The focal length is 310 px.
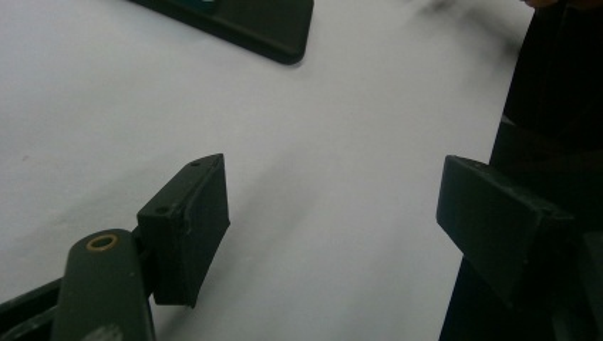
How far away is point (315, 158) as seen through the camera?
169 mm

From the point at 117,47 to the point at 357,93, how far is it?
0.14 m

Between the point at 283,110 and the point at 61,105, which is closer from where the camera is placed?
the point at 61,105

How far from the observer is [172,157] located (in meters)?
0.14

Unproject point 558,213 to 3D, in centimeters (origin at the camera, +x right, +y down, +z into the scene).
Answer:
(5.5, 0.9, 6.5)

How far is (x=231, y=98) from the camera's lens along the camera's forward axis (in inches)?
6.52

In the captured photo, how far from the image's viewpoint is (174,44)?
0.550ft

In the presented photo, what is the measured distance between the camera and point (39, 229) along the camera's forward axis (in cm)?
10.8

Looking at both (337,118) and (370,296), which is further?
(337,118)

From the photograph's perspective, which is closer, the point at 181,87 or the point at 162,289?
the point at 162,289

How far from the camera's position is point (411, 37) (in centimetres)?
27.3

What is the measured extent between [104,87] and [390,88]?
179mm

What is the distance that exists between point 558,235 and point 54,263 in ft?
0.48

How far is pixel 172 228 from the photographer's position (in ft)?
0.21

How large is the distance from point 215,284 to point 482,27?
390mm

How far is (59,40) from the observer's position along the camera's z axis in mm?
143

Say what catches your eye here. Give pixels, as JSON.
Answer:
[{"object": "dark sleeve", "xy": [555, 85]}]

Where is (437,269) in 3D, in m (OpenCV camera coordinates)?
(0.074, 0.054, 0.165)
